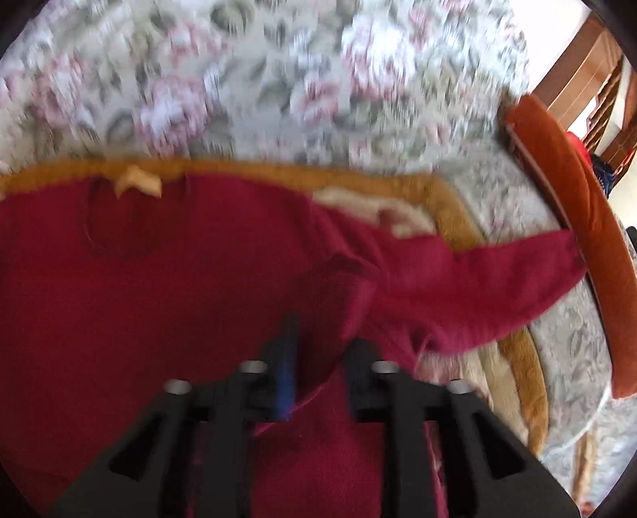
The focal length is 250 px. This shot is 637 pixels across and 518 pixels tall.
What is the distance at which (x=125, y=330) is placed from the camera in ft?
0.37

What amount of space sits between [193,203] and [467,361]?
12.18 inches

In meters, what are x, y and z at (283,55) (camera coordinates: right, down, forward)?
(-0.036, -0.215, 0.196)

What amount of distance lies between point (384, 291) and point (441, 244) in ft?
0.38

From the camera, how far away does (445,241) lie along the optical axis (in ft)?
0.99

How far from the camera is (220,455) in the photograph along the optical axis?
0.144ft

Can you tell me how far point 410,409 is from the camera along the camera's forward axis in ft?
0.20

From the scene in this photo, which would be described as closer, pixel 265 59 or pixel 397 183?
pixel 265 59

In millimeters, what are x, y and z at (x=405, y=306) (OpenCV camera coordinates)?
(72, 39, 195)

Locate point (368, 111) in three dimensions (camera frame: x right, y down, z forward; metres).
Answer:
(0.063, -0.187, 0.272)

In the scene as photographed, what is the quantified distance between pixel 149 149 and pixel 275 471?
30.2cm

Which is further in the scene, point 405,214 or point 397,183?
point 397,183

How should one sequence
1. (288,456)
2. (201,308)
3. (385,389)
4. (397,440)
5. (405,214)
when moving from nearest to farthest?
1. (397,440)
2. (385,389)
3. (288,456)
4. (201,308)
5. (405,214)

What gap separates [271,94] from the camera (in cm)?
21.9

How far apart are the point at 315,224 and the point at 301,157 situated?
0.411ft

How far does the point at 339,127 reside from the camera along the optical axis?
274 mm

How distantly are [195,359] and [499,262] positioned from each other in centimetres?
34.4

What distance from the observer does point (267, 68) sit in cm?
19.9

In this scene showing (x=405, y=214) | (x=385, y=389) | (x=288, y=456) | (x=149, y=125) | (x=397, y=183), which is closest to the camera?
(x=385, y=389)

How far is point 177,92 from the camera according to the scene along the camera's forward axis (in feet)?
0.57

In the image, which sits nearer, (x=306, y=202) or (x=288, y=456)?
(x=288, y=456)

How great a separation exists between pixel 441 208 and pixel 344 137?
165mm

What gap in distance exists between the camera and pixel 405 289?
213 mm
